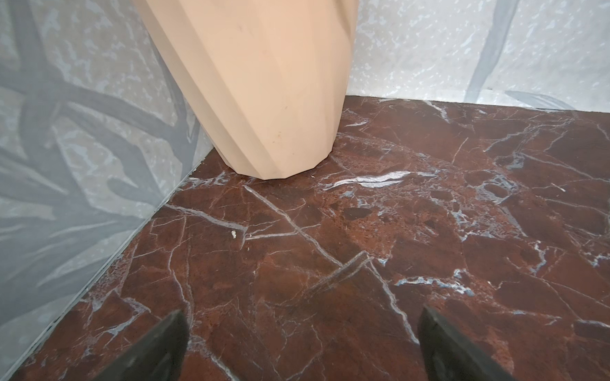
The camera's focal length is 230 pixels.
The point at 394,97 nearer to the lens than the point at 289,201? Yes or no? no
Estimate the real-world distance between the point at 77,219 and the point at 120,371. approx. 254 millimeters
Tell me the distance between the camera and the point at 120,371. approx. 64 millimeters
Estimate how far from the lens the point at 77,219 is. approx. 237 millimeters
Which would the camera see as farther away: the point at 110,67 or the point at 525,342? the point at 110,67
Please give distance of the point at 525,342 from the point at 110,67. approx. 424 millimeters
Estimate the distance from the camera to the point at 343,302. approx. 176 millimeters
